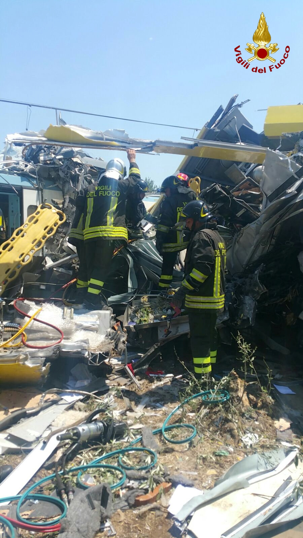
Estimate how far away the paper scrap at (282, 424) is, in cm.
319.7
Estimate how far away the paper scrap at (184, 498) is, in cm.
230.5
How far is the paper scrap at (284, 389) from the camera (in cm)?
384.2
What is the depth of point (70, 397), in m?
3.475
